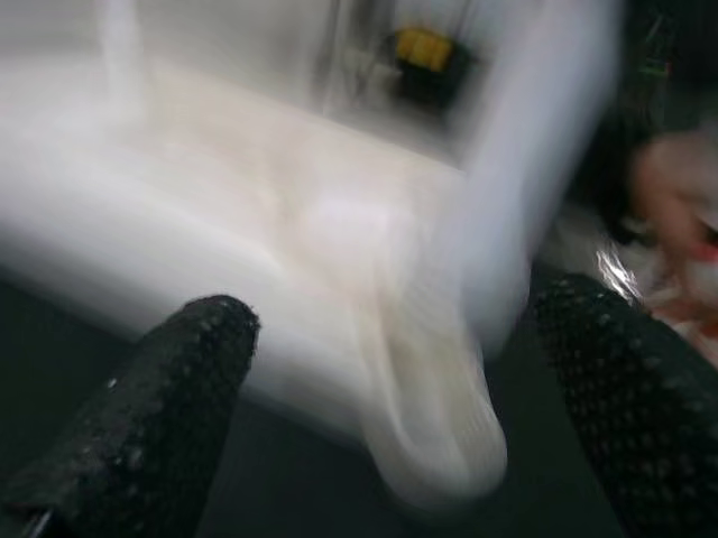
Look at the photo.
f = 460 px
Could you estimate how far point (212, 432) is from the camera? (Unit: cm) 7.5 cm
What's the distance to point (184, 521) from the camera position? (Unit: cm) 6.5 cm
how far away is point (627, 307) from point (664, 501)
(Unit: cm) 3.0 cm
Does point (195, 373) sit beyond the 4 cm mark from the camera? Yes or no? Yes
